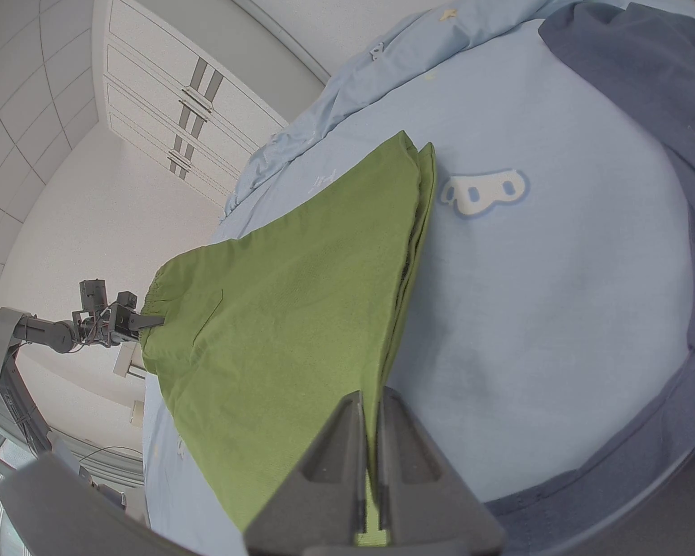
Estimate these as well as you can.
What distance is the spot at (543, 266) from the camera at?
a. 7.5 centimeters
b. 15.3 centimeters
a
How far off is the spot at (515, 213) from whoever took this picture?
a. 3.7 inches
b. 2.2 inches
a
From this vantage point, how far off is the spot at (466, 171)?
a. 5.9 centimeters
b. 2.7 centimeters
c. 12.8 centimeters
c
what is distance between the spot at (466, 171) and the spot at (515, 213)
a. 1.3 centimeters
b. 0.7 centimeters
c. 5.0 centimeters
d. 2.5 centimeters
c
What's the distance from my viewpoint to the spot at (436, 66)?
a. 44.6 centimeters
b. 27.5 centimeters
b
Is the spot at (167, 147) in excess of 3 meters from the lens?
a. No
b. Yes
a
